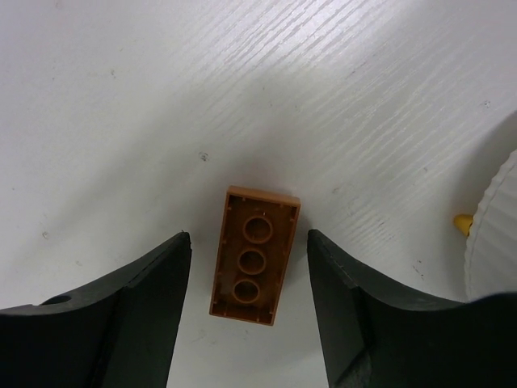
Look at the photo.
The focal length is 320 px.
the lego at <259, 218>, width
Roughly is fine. About 3 cm across.
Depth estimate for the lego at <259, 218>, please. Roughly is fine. 14 cm from the camera.
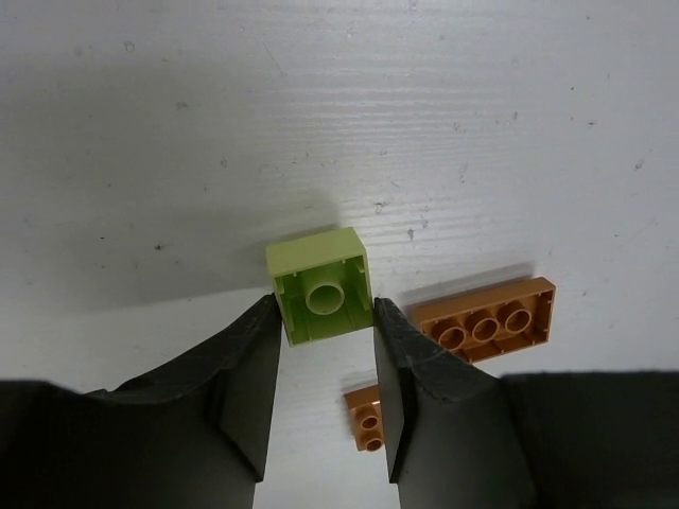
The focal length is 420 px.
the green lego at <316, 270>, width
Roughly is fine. About 3 cm across.
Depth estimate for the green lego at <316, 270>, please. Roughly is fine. 14 cm from the camera.
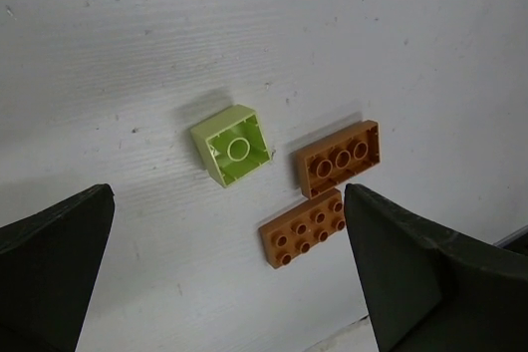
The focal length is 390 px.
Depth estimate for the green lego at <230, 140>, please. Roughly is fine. 20 cm from the camera.
